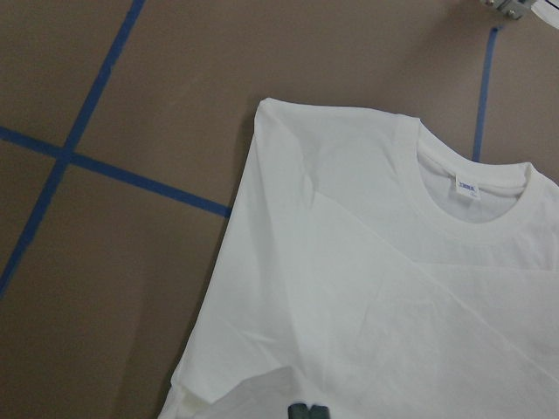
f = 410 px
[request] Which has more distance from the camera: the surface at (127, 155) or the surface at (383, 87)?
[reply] I'd go with the surface at (383, 87).
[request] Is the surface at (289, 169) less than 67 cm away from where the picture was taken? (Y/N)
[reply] Y
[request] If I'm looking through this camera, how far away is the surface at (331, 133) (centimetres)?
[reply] It's roughly 42.2 cm from the lens.
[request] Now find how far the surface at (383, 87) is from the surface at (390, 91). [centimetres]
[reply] It's about 1.0 cm.
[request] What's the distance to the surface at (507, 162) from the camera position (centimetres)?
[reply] Roughly 47.7 cm.
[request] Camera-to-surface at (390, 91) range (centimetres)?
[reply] 45.6 cm or so.
